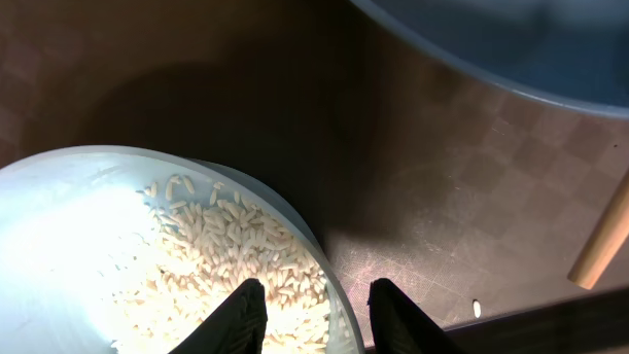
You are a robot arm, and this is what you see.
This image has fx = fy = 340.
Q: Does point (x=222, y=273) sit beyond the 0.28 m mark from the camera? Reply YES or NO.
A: NO
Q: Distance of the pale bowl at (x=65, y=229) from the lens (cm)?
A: I'd estimate 11.0 cm.
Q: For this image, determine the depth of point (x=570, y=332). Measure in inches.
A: I'd estimate 4.7 in.
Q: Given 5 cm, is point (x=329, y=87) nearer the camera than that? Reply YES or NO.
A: NO
